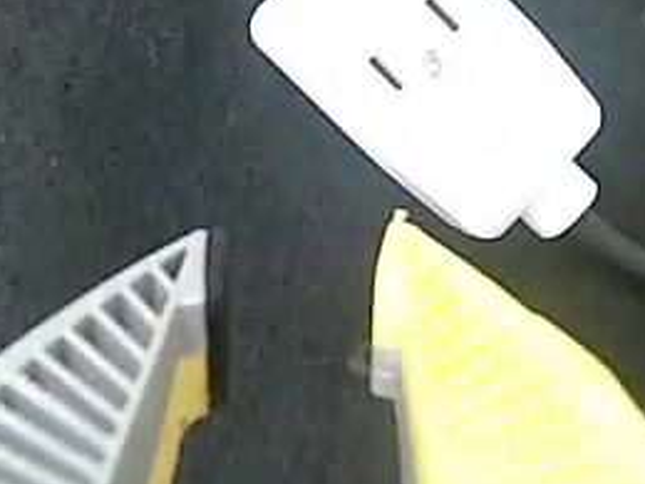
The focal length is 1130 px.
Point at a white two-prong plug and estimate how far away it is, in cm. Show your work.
Position in the image: (388, 26)
Opposite edges: (373, 155), (519, 10)
Size in pixels = √((519 - 373)² + (155 - 10)²) = 206 px
True size ≈ 3.0 cm
Distance from the camera = focal length × true size / size in pixels = 1130 × 3.0 / 206 = 16.5 cm
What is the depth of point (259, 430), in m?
0.175
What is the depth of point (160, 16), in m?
0.182
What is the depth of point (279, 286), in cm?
17.7
